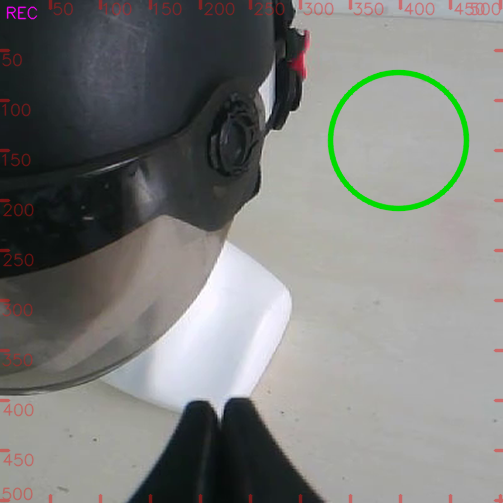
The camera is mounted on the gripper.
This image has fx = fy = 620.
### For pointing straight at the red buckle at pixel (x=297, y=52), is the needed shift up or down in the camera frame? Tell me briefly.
Up, in the camera frame.

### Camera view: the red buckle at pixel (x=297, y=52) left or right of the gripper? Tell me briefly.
Confirmed: right.

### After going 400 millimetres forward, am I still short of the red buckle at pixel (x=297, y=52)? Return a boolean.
false

